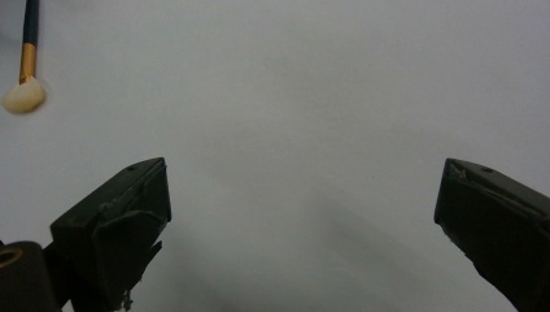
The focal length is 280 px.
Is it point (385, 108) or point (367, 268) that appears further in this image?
point (385, 108)

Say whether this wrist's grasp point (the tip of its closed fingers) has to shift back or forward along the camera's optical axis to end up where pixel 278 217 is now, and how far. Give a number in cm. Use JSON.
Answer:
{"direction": "forward", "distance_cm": 4.2}

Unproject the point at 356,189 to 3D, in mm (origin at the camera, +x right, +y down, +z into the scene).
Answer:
(45, 18, 154)

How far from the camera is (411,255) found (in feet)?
0.462

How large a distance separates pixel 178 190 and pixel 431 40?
183 millimetres

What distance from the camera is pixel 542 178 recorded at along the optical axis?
14.6 cm

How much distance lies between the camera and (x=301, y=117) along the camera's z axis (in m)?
0.172

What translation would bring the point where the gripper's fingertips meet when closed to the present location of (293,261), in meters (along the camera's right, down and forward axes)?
(0.001, 0.048, 0.034)

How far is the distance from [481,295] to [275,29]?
7.59 inches

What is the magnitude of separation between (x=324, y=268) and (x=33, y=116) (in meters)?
0.215

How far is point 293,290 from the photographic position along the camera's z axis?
0.464ft

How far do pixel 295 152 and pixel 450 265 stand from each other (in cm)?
9.7

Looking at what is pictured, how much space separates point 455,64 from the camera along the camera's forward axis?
0.173 metres

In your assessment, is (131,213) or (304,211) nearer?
(131,213)

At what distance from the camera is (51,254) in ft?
0.197

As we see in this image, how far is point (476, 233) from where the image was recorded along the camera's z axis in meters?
0.074

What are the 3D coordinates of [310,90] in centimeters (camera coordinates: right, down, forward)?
(2.3, -4.1, 17.7)

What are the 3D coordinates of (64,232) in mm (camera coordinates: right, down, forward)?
(-44, 16, 58)

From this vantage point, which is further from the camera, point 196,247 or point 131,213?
point 196,247

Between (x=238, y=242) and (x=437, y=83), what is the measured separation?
0.150 meters

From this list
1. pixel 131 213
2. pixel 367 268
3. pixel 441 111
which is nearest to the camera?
pixel 131 213

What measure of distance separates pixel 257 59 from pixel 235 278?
0.136 meters

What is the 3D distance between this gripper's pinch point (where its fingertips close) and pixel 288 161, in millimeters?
51

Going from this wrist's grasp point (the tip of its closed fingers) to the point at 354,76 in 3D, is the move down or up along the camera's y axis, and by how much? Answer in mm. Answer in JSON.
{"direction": "up", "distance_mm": 57}

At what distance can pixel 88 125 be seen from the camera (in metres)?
0.186

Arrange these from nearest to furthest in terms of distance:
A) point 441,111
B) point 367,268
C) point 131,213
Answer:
point 131,213 < point 367,268 < point 441,111

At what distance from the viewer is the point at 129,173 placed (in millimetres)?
80
